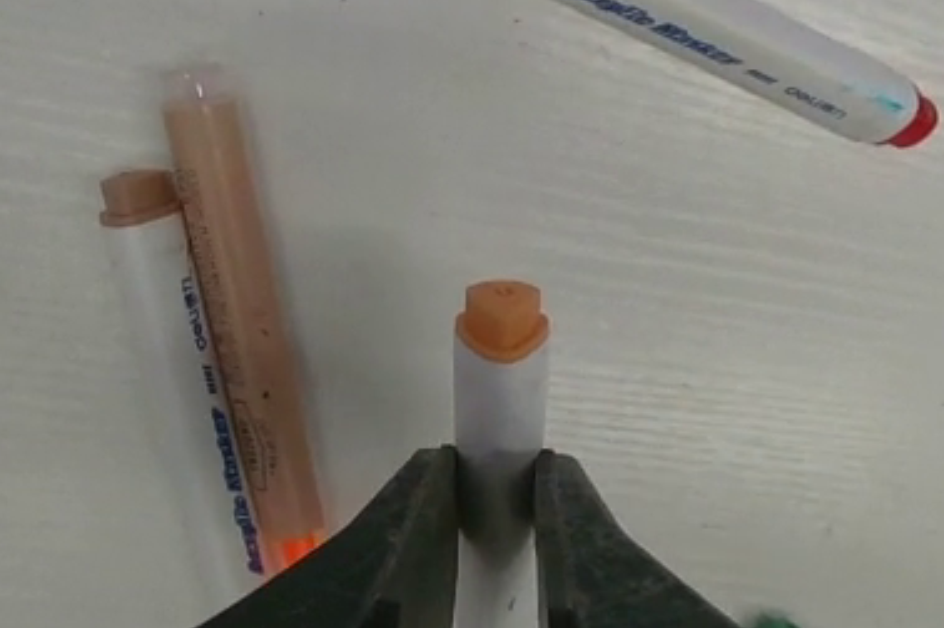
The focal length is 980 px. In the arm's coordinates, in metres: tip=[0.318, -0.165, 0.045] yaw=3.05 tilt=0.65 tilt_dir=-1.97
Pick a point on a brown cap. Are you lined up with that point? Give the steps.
Brown cap: pixel (504, 325)
Spot straight below the gripper: (496, 468)
Error right in the picture ≈ 0.000 m
Error up in the picture ≈ 0.026 m
Picture right, in the arm's axes = (cos(yaw), sin(yaw)) = (cos(3.05), sin(3.05)) = (-0.996, 0.091)
Picture up, in the arm's axes = (-sin(yaw), cos(yaw)) = (-0.091, -0.996)
Move = error right · picture right + error up · picture up = 0.000 · (-0.996, 0.091) + 0.026 · (-0.091, -0.996) = (-0.002, -0.026) m
Goal = tip + move = (0.318, -0.165) + (-0.002, -0.026) = (0.316, -0.191) m
Length of the move = √((-0.002)² + (-0.026)²) = 0.026 m
Lined up (within 0.02 m)? 0.026 ≥ 0.02, so no
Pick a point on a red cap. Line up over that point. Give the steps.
Red cap: pixel (922, 123)
Spot straight below the gripper: (496, 468)
Error right in the picture ≈ 0.082 m
Error up in the picture ≈ 0.050 m
Picture right, in the arm's axes = (cos(yaw), sin(yaw)) = (cos(3.05), sin(3.05)) = (-0.996, 0.091)
Picture up, in the arm's axes = (-sin(yaw), cos(yaw)) = (-0.091, -0.996)
Move = error right · picture right + error up · picture up = 0.082 · (-0.996, 0.091) + 0.050 · (-0.091, -0.996) = (-0.086, -0.042) m
Goal = tip + move = (0.318, -0.165) + (-0.086, -0.042) = (0.232, -0.207) m
Length of the move = √((-0.086)² + (-0.042)²) = 0.096 m
Lined up before moving (within 0.02 m)? 0.096 ≥ 0.02, so no
